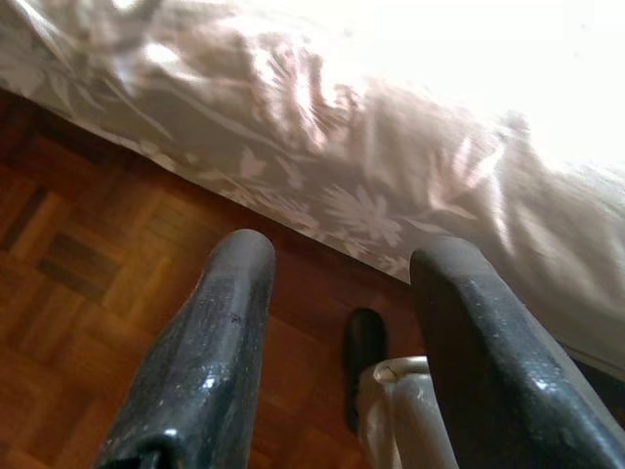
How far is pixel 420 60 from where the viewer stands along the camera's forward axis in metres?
0.288

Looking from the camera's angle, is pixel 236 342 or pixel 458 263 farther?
pixel 458 263

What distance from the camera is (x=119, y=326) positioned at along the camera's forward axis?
2.280 ft

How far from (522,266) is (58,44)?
1.334 feet

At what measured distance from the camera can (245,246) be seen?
93mm

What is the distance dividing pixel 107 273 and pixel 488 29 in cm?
69.3

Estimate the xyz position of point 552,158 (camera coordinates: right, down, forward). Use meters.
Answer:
(0.171, -0.054, 0.279)

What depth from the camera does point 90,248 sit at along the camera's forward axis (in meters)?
0.721

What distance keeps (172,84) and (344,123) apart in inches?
5.48

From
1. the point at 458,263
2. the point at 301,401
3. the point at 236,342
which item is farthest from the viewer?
the point at 301,401

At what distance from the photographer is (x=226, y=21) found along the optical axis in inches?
11.46

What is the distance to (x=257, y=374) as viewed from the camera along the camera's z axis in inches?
2.92

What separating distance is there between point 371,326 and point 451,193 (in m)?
0.420

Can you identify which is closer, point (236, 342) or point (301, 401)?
point (236, 342)

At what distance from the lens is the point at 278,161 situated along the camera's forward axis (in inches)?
12.89

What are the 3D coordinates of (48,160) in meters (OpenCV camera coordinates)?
(-0.531, -0.146, 0.783)

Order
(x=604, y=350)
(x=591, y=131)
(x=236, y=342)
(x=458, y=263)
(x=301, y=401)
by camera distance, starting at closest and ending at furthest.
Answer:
(x=236, y=342)
(x=458, y=263)
(x=591, y=131)
(x=604, y=350)
(x=301, y=401)

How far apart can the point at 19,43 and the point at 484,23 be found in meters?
0.375

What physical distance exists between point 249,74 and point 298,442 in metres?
0.612

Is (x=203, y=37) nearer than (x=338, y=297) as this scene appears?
Yes

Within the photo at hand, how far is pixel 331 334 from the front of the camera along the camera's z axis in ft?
2.279

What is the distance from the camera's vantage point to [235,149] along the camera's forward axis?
1.112 feet

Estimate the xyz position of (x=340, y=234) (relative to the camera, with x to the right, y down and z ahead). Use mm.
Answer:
(29, 0, 425)
